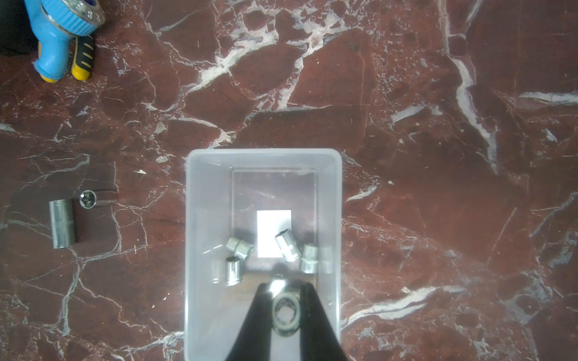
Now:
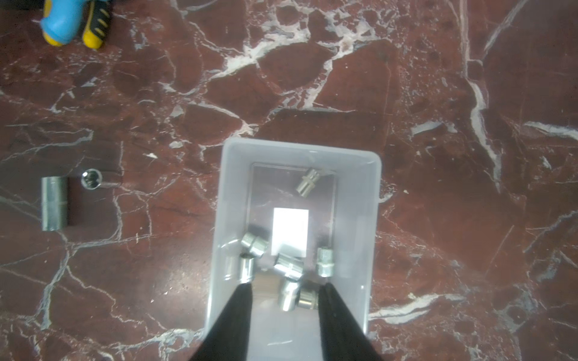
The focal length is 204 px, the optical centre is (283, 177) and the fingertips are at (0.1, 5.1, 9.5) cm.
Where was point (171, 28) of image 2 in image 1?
[148, 50]
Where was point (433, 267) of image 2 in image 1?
[427, 258]
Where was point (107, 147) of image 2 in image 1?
[102, 168]
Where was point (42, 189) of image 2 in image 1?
[50, 211]
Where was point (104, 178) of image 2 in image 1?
[100, 197]
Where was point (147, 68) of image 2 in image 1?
[130, 91]
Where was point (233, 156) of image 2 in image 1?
[199, 167]
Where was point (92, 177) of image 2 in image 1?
[91, 197]
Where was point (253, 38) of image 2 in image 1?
[224, 47]
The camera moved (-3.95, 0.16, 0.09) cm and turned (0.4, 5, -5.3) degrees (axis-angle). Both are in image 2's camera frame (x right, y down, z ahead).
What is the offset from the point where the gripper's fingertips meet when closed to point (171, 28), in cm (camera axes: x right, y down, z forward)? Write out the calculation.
Match in image 1: (148, 50)
Lens distortion: small
With the camera's turn undone = (148, 50) rotated by (-0.4, -5, 5.3) degrees = (135, 31)
Disparity in x = 135 - 171 = -36 px
Pixels from centre = 135 - 283 = -148 px
Depth = (focal length · move right - pixels from centre · move ahead) / disparity = (204 · (-3.95) - (-148) · 0.09) / (-36) = (-805.8 - (-13.32)) / (-36) = -792.48 / (-36) = 22.0 cm
Right of the camera ≈ -12.2 cm
Down from the camera ≈ -15.1 cm
Offset = (right, down, depth) - fingertips = (-12.2, -15.1, 22.0) - (0.1, 5.1, 9.5) = (-12.3, -20.2, 12.5) cm
Between the fingers? no
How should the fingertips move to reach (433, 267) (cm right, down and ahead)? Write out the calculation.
Match in image 1: (427, 258)
Lens distortion: small
With the camera's turn undone = (427, 258) rotated by (-0.4, -5, 5.3) degrees = (395, 267)
Disparity in x = 395 - 433 = -38 px
Pixels from centre = 395 - 283 = 112 px
Depth = (focal length · move right - pixels from centre · move ahead) / disparity = (204 · (-3.95) - 112 · 0.09) / (-38) = (-805.8 - 10.08) / (-38) = -815.88 / (-38) = 21.5 cm
Right of the camera ≈ 15.9 cm
Down from the camera ≈ 8.9 cm
Offset = (right, down, depth) - fingertips = (15.9, 8.9, 21.5) - (0.1, 5.1, 9.5) = (15.8, 3.8, 12.0) cm
Between the fingers? no
